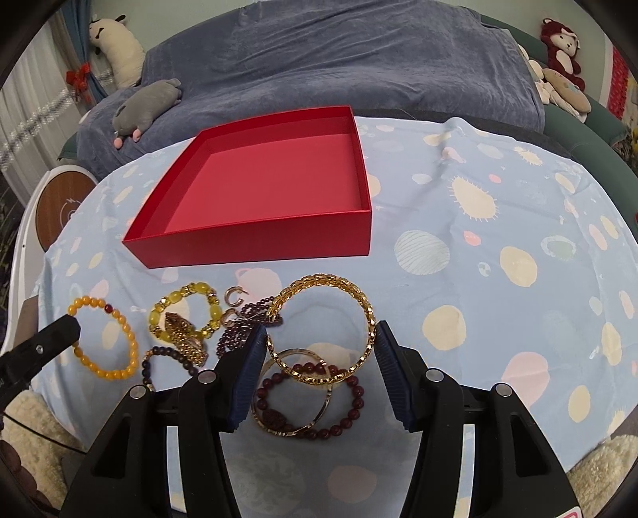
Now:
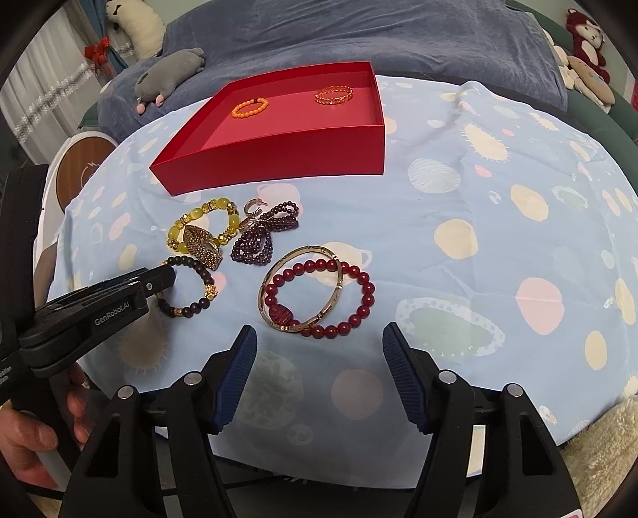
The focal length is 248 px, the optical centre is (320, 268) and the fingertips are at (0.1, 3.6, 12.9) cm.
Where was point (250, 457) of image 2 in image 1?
out of view
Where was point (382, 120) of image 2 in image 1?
[369, 200]
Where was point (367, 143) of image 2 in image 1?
[352, 227]
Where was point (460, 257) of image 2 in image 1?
[448, 347]
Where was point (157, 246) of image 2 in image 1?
[139, 330]
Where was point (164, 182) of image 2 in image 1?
[138, 256]
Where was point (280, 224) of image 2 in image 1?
[264, 321]
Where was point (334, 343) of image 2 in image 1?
[327, 444]
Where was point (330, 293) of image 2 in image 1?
[322, 401]
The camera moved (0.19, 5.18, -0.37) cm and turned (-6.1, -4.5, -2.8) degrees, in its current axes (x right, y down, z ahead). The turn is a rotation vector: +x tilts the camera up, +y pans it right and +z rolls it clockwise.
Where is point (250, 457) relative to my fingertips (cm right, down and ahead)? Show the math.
Match in image 1: out of view, so can't triangulate
Depth ≈ 11.1 cm
Right of the camera ≈ -4.2 cm
Down from the camera ≈ 11.2 cm
Offset = (right, down, depth) - fingertips = (-4.2, 11.2, 11.1) - (0.1, 3.6, 12.9) = (-4.3, 7.6, -1.8) cm
Between the fingers? no
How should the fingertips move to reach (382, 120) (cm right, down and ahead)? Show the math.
Match in image 1: (369, 200)
Lens distortion: too large to triangulate
Depth ≈ 16.4 cm
Right of the camera ≈ 4.8 cm
Down from the camera ≈ -11.5 cm
Offset = (right, down, depth) - fingertips = (4.8, -11.5, 16.4) - (0.1, 3.6, 12.9) = (4.7, -15.1, 3.5) cm
Between the fingers? no
